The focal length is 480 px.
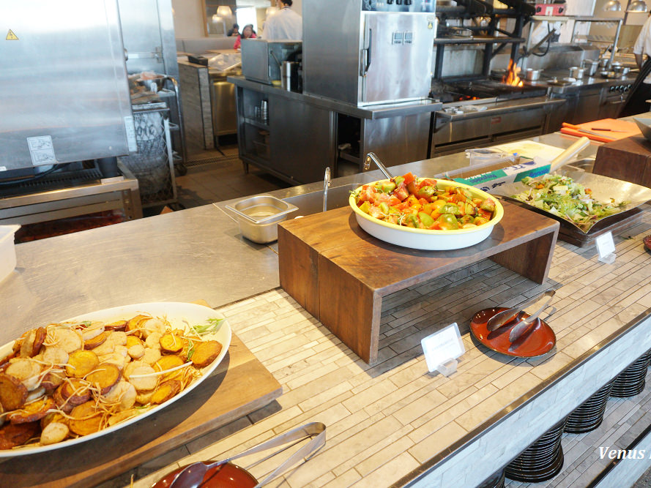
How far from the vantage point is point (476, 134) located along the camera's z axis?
4.26 metres

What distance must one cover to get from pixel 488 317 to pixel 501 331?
0.19ft

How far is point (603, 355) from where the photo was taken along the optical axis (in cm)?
119

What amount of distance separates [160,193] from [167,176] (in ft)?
0.54

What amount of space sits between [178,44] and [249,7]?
3075mm

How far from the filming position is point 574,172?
6.46 feet

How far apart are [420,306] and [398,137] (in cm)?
270

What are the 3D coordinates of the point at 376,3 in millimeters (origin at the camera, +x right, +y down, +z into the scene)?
(358, -1702, 3367)

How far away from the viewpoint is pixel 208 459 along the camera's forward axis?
0.83 metres

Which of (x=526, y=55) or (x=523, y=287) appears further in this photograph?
(x=526, y=55)

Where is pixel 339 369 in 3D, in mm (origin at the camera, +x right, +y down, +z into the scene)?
(31, 276, 1047)

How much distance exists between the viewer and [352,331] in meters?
1.08

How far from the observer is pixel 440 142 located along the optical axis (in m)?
4.06

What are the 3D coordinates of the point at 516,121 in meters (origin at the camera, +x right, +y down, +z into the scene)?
(1.86, -1.20, 4.61)

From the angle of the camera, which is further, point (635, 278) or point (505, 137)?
point (505, 137)

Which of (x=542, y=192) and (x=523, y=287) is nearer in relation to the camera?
(x=523, y=287)

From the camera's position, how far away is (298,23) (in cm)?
583

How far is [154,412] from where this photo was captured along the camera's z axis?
0.79 meters

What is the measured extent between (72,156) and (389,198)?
6.40 feet

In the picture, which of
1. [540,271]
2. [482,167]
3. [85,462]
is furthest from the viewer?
[482,167]

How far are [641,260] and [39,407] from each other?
1.69m

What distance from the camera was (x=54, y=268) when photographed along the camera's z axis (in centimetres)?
145

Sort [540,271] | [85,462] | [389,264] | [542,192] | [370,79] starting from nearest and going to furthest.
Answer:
[85,462], [389,264], [540,271], [542,192], [370,79]
